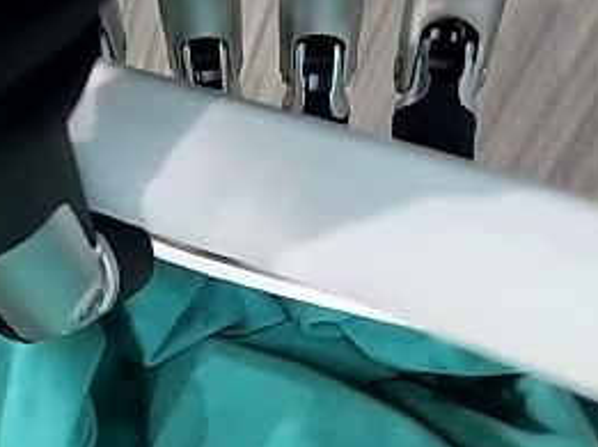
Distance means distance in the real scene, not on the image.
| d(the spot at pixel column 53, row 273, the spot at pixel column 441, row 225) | 50 mm. |
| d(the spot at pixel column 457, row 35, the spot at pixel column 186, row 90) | 48 mm. |
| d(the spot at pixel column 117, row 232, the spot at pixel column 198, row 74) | 46 mm. |
